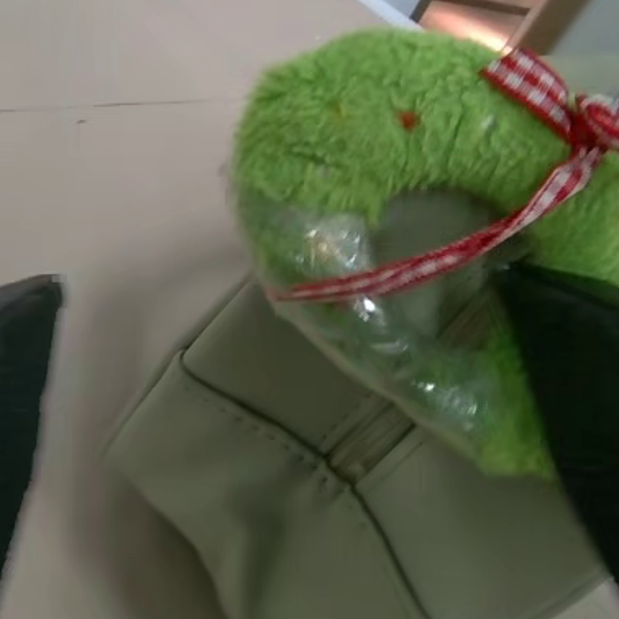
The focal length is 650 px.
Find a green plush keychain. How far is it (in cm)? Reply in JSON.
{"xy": [380, 117], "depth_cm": 10.1}
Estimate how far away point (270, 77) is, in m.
0.108
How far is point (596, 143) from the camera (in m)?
0.098
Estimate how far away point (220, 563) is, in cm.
16.1
